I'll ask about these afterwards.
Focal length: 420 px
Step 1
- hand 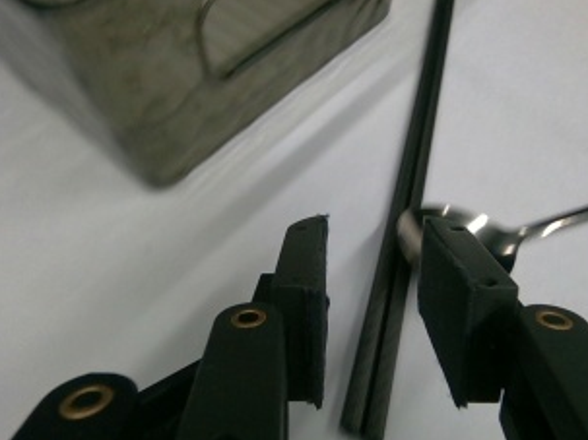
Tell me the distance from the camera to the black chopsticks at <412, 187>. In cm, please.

16.5

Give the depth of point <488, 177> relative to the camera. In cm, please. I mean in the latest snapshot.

16.7

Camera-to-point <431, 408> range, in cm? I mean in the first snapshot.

12.8

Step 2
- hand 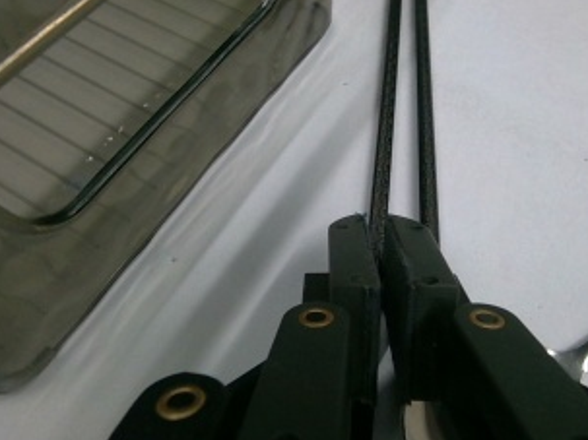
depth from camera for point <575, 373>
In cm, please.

9.9

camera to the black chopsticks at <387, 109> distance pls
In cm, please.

13.6

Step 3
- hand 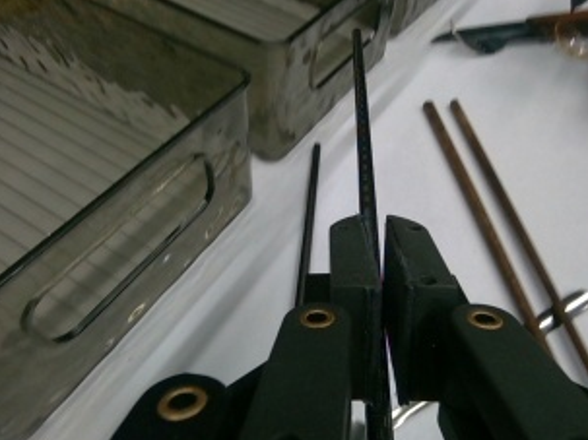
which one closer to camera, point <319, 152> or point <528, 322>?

point <528, 322>

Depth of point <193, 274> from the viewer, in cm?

20.9

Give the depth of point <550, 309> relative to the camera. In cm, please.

20.1

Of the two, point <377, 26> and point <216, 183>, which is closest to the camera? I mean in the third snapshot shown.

point <216, 183>

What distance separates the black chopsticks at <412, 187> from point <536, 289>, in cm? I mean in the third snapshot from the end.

6.0

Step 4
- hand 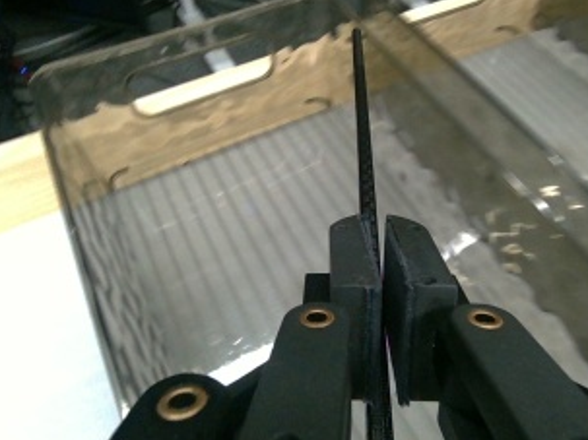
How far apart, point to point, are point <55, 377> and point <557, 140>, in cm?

31.3

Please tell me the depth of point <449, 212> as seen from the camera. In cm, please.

20.6

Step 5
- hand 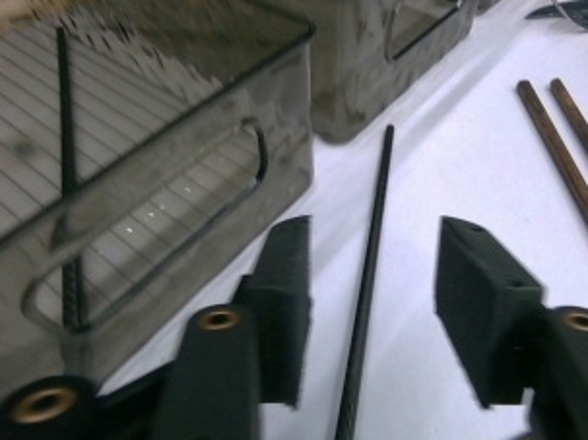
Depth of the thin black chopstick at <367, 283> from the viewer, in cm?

17.0

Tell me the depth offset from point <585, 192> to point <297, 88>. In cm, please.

-3.5

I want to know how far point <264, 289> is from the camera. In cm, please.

7.5

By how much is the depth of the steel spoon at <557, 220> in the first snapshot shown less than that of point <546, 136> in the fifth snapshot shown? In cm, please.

5.6

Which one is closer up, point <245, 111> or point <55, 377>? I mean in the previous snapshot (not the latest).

point <55, 377>

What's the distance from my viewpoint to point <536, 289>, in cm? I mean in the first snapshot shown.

14.4

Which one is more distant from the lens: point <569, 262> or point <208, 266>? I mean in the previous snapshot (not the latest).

point <208, 266>

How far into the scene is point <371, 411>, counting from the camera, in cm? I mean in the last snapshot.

14.2

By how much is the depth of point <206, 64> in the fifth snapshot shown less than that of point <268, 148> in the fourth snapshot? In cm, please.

6.0

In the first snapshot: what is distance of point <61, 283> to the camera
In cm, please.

15.3

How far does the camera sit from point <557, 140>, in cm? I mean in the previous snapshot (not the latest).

25.8

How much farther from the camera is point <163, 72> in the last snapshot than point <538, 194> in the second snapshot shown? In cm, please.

12.0

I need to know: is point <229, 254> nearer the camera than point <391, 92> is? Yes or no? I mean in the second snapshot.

yes

